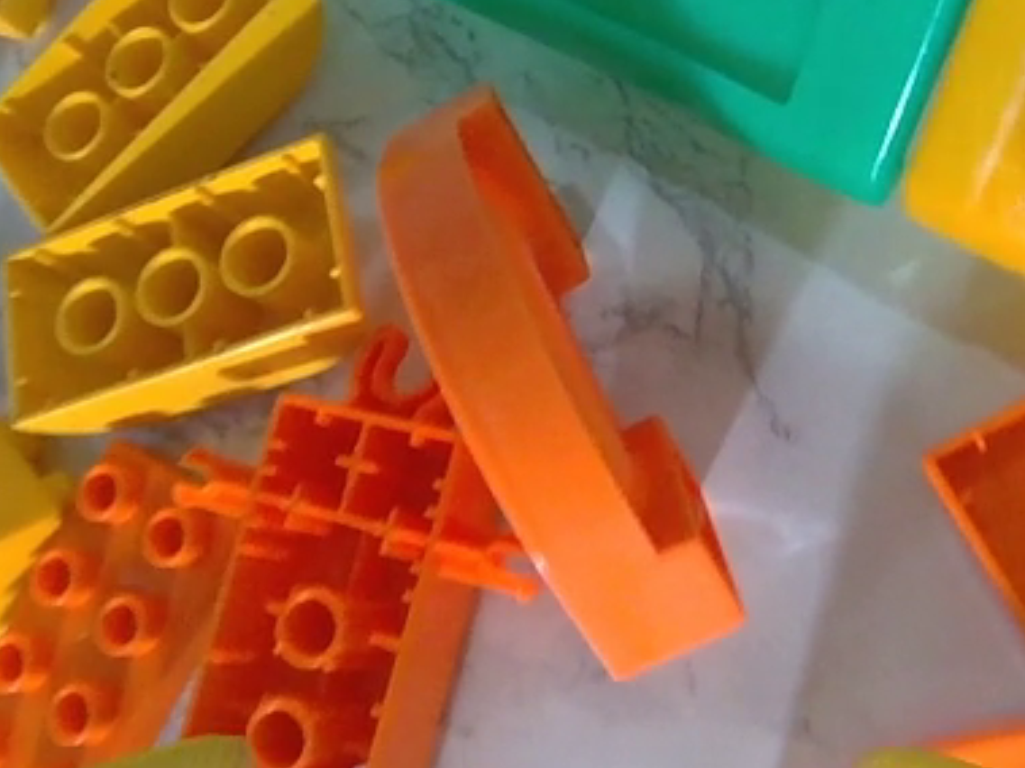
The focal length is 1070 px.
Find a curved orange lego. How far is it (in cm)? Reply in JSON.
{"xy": [599, 498], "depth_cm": 12.5}
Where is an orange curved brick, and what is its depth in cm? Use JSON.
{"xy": [96, 655], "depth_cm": 17.5}
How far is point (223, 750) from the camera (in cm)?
8.6
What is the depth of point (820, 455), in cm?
15.7
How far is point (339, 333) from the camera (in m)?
0.164
